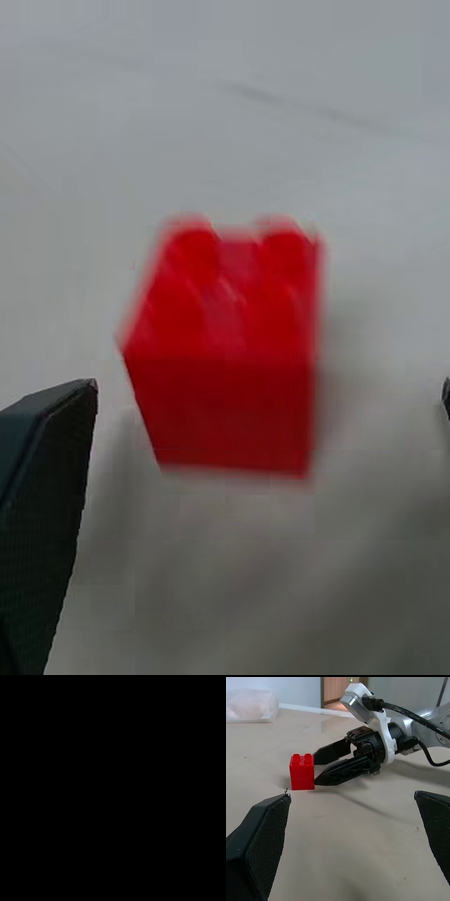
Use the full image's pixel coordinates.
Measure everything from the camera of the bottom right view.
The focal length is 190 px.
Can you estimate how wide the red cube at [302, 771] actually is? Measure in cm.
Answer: 3.2 centimetres
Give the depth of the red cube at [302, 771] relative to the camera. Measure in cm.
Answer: 24.0 centimetres
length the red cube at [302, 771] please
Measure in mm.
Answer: 48 millimetres
